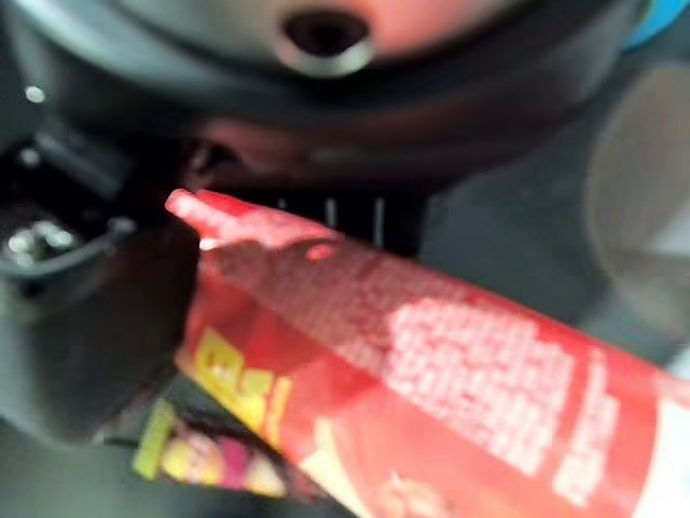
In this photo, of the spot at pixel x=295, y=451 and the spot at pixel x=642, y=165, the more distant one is the spot at pixel x=642, y=165.
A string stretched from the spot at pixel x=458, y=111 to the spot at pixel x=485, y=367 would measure 47mm.
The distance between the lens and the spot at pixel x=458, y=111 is 49mm.
